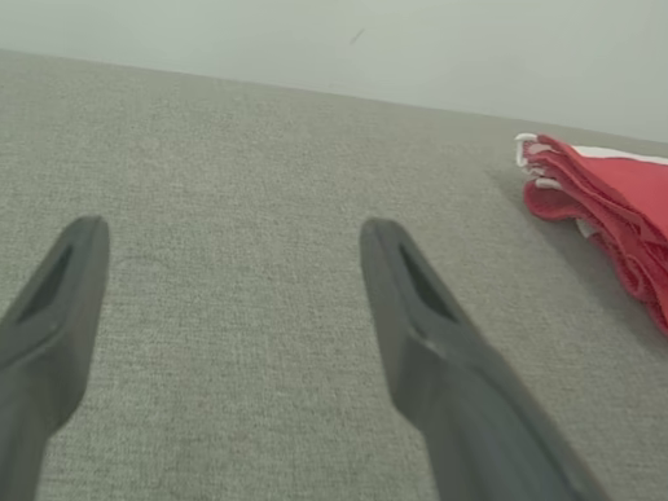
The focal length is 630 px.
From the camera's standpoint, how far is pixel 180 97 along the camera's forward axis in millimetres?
396

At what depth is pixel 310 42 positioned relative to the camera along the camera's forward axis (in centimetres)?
64.1

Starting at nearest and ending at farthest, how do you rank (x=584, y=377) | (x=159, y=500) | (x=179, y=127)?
(x=159, y=500) → (x=584, y=377) → (x=179, y=127)

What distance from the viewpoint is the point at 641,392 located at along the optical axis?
291 mm

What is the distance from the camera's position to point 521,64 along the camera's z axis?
2.353ft

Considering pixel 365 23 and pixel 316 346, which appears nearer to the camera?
pixel 316 346

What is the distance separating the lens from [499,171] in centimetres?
42.7

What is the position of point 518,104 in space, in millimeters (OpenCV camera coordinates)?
(203, -166, 747)

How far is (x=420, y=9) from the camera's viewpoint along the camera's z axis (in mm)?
652

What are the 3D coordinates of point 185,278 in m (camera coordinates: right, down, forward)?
(-0.062, 0.012, 0.255)

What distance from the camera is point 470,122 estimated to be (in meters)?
0.50

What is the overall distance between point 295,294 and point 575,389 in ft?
0.40

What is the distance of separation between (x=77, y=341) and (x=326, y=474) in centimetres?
14.8

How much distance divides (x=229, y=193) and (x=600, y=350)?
183 millimetres

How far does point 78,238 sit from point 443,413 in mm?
60

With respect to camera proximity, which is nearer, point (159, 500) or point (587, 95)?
point (159, 500)

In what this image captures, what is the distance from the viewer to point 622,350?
0.31 m

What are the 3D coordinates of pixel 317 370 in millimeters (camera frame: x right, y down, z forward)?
(-7, 45, 242)

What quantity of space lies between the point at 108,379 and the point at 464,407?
0.16 meters

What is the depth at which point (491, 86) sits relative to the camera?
2.377ft

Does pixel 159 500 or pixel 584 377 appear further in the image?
pixel 584 377

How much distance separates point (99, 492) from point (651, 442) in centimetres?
21.4

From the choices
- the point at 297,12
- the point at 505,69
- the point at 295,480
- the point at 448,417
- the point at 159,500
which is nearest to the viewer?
the point at 448,417
